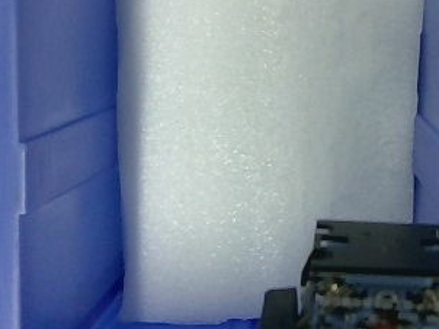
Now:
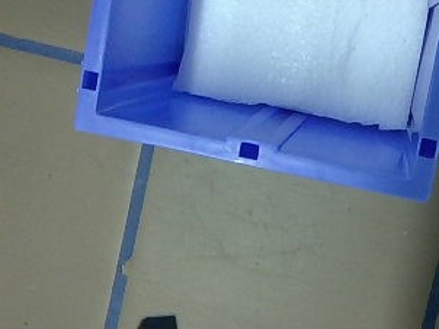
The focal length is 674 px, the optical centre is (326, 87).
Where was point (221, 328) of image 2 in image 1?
out of view
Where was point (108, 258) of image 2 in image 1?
out of view
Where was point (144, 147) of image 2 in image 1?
out of view
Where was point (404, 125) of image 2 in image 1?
hidden
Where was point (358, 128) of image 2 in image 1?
hidden
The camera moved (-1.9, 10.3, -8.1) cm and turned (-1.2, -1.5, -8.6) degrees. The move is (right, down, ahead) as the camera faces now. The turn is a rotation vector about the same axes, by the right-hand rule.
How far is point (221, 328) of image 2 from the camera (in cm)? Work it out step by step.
Same point in image 1: out of view, so can't triangulate
Depth: about 52.4 cm
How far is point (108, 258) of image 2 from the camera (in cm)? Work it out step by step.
Same point in image 1: out of view, so can't triangulate
Depth: about 52.8 cm
